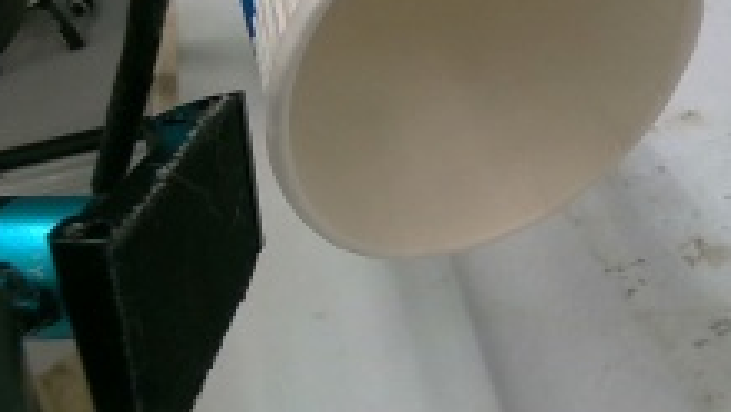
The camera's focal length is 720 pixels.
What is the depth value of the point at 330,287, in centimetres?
I'd estimate 25.8 cm.
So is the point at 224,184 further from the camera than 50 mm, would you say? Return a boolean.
true
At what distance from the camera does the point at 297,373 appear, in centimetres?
Maybe 23.5 cm.
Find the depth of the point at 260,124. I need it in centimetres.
Around 34.3 cm.
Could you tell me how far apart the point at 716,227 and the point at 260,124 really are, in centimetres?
Roughly 20.4 cm.
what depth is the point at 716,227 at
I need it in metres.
Around 0.238 m.
